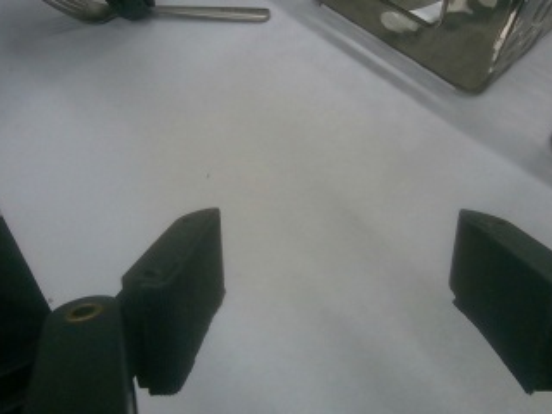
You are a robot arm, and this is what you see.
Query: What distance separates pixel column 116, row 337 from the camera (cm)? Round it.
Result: 6 centimetres
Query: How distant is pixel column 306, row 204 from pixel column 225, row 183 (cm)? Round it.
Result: 5 centimetres
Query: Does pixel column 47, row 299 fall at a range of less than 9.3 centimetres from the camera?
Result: no
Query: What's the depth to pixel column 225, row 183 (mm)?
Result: 224 millimetres
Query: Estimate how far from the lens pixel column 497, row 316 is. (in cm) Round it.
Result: 8 centimetres
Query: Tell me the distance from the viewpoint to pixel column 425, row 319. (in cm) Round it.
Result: 17 centimetres
